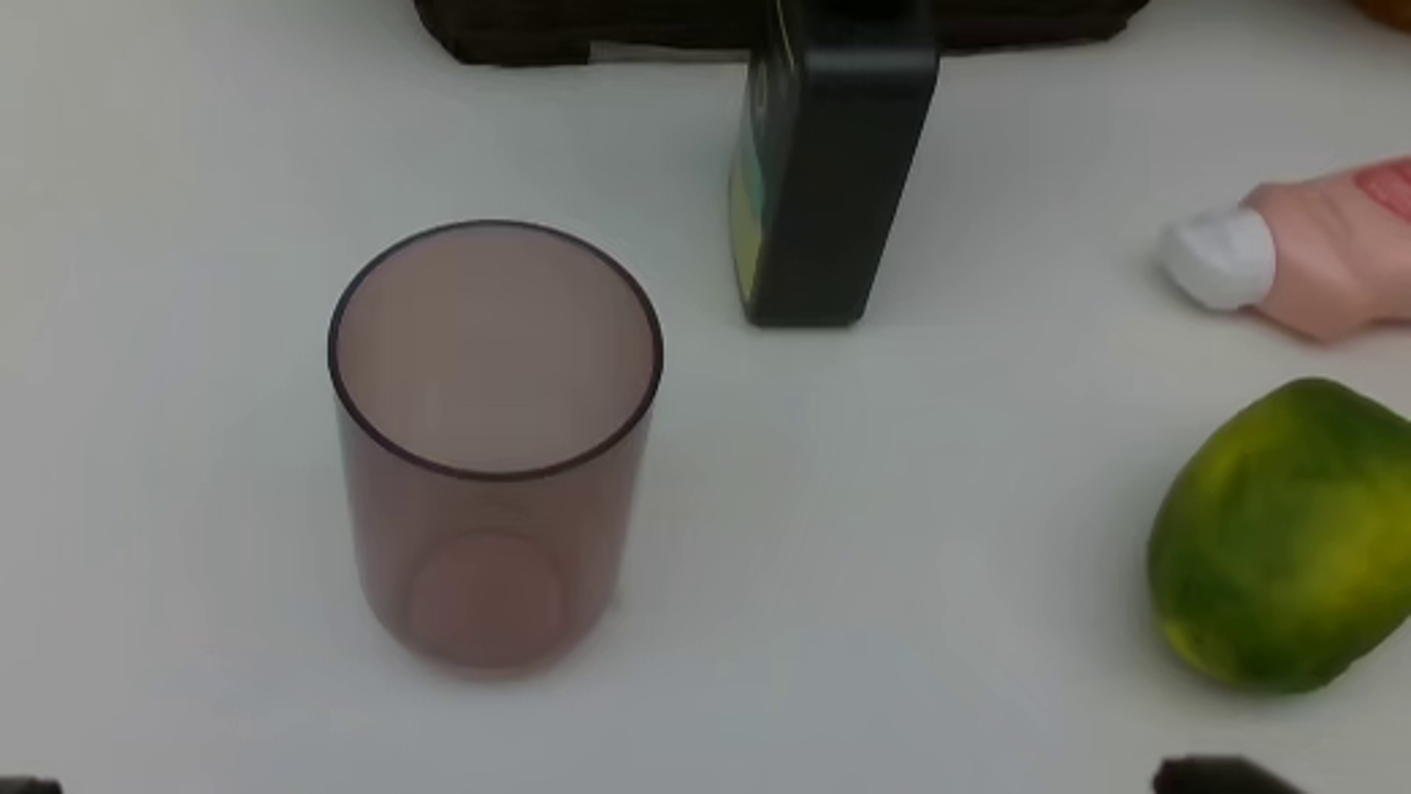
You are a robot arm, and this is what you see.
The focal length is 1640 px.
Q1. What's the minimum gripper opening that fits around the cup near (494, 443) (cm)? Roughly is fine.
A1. I'd put it at 7 centimetres.

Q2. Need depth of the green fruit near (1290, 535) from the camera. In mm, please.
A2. Close to 395 millimetres.

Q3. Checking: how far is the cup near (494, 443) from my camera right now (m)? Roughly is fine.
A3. Around 0.40 metres.

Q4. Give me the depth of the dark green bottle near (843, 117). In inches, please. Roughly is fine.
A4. The dark green bottle near (843, 117) sits about 17 inches away.

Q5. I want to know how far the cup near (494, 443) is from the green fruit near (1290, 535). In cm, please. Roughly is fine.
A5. Just about 19 centimetres.

